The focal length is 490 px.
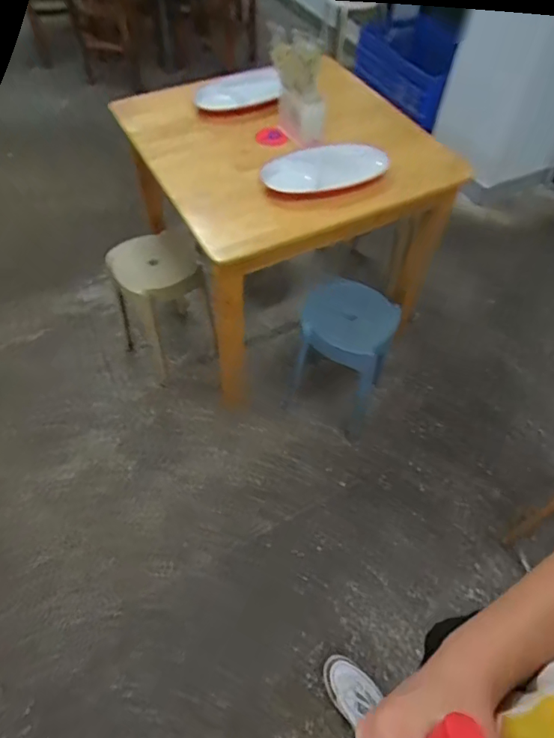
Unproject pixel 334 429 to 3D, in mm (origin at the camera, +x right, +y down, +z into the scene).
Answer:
(189, 199, 1625)

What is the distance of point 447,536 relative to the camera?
1449 mm

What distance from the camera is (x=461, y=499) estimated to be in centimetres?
152.0

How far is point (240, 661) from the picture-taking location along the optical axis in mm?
1240

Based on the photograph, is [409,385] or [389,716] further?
[409,385]

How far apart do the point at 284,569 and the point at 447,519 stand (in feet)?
1.694

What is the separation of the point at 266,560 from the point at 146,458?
19.32 inches

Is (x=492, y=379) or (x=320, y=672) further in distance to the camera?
(x=492, y=379)

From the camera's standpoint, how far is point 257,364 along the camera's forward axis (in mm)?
1583

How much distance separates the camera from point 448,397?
172.9 cm

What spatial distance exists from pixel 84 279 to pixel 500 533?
1.682 m

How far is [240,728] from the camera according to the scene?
1.176 metres

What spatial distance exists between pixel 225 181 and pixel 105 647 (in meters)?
1.218

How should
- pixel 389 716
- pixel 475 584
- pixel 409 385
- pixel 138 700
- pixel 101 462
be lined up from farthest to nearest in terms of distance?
1. pixel 409 385
2. pixel 101 462
3. pixel 475 584
4. pixel 138 700
5. pixel 389 716

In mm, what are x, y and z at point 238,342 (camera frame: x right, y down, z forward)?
(-116, -80, 1473)

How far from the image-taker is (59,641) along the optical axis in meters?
1.252

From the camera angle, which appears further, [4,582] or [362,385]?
[362,385]

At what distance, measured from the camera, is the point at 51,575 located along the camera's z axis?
1.340 meters

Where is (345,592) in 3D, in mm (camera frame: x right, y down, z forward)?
(190, 619, 1361)

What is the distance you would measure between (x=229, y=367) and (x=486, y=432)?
3.003ft

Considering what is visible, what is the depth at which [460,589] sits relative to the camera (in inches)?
53.85

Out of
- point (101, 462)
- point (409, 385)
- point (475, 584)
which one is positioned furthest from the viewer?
point (409, 385)

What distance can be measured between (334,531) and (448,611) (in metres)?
0.369
